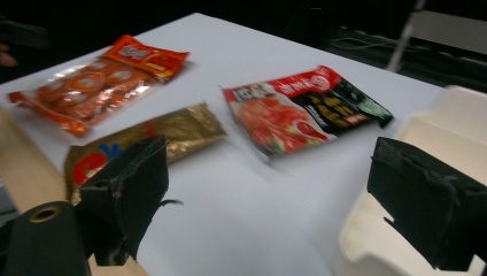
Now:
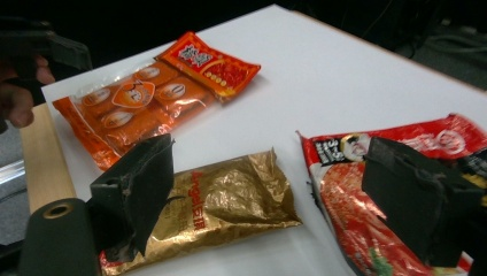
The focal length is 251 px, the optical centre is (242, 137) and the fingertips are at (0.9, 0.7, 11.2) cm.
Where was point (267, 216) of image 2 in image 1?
[204, 136]
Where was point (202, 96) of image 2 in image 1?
[145, 77]
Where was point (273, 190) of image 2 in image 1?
[207, 126]
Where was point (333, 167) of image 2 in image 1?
[246, 102]
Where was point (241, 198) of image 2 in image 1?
[185, 130]
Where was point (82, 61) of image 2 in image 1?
[42, 40]
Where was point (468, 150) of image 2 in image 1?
[330, 85]
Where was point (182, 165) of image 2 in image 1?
[137, 120]
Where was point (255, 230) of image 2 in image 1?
[196, 143]
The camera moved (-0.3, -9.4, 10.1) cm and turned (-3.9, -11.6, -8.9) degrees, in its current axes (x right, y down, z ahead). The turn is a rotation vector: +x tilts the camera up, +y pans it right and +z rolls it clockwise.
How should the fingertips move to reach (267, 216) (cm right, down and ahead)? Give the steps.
Same point in image 1: (204, 136)
Lens distortion: small
Without the rotation = (204, 136) rotated by (3.9, 11.6, 8.9) degrees = (257, 117)
Shift in y = 117 - 216 = -99 px
Pixels from centre = 117 - 137 = -20 px
Depth = (focal length * move down - pixels from centre * move ahead) / shift = (251 * (-9.4) - (-20) * 10.1) / (-99) = (-2359.4 - (-202)) / (-99) = -2157.4 / (-99) = 21.8 cm
Right of the camera = (x - centre x) * depth / focal length = (267 - 242) * 21.8 / 251 = 2.2 cm
Down from the camera = (y - centre y) * depth / focal length = (216 - 137) * 21.8 / 251 = 6.9 cm
From the fingertips = (right, down, depth) - fingertips = (2.2, 6.9, 21.8) - (0.9, 0.7, 11.2) = (1.3, 6.2, 10.6) cm
Is that point where the fingertips would close? no
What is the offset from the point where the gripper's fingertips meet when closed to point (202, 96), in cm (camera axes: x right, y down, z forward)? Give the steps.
Same point in image 1: (145, 77)
Lens distortion: small
Without the rotation = (145, 77) rotated by (3.9, 11.6, 8.9) degrees = (210, 52)
Shift in y = 52 - 96 = -44 px
Pixels from centre = 52 - 137 = -85 px
Depth = (focal length * move down - pixels from centre * move ahead) / shift = (251 * (-9.4) - (-85) * 10.1) / (-44) = (-2359.4 - (-858.5)) / (-44) = -1500.9 / (-44) = 34.1 cm
Right of the camera = (x - centre x) * depth / focal length = (202 - 242) * 34.1 / 251 = -5.4 cm
Down from the camera = (y - centre y) * depth / focal length = (96 - 137) * 34.1 / 251 = -5.6 cm
From the fingertips = (right, down, depth) - fingertips = (-5.4, -5.6, 34.1) - (0.9, 0.7, 11.2) = (-6.3, -6.3, 22.9) cm
Is that point where the fingertips would close? no
